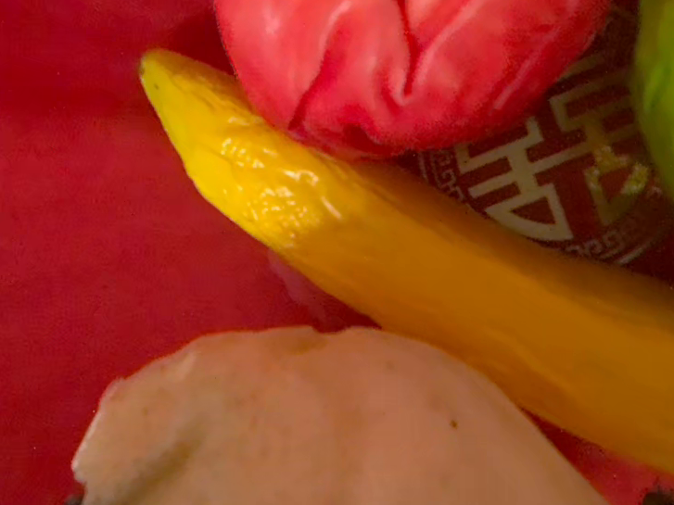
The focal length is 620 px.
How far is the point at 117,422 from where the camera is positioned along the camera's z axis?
0.089 m

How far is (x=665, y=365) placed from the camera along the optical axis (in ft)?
0.341

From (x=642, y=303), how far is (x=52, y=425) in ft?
0.357

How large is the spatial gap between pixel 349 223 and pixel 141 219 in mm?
47

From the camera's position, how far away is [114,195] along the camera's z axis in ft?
0.428

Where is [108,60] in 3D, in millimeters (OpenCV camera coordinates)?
(-48, -38, 130)

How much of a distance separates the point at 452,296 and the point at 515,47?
0.046 m

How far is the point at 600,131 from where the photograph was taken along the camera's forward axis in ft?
0.431

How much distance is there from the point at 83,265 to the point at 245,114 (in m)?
0.044

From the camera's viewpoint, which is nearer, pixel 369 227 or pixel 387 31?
pixel 387 31

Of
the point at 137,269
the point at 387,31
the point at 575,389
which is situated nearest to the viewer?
the point at 387,31

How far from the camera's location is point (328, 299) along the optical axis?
14.5 centimetres

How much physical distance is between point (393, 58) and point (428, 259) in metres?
0.043

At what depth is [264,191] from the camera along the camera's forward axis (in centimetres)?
11.8

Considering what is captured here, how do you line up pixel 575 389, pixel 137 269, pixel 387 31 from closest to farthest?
pixel 387 31 < pixel 575 389 < pixel 137 269

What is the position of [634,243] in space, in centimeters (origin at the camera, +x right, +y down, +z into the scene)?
(6.3, -0.2, 13.2)

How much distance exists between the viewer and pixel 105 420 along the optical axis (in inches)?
3.56

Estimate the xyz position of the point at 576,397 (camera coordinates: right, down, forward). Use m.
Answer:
(0.041, 0.023, 0.109)

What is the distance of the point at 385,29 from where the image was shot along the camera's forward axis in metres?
0.078

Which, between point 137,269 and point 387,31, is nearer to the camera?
point 387,31

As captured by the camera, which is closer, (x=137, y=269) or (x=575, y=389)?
(x=575, y=389)

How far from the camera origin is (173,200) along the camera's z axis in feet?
0.449
